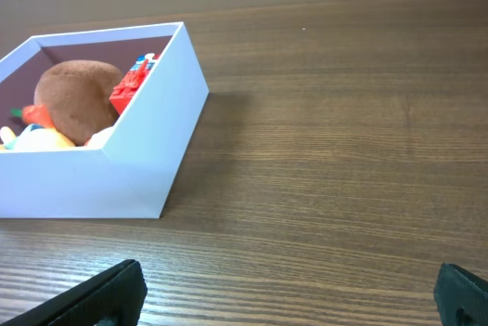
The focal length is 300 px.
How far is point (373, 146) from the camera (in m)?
0.296
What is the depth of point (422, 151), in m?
0.284
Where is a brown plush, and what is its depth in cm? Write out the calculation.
Location: (76, 84)
Opposite edges: (52, 121), (115, 67)
Size in the image = sqrt((115 - 52)^2 + (121 - 67)^2) = 83 px
True size ≈ 8.0 cm
Depth = focal length * true size / size in the image = 300 * 8.0 / 83 = 28.9 cm
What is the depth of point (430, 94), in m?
0.337
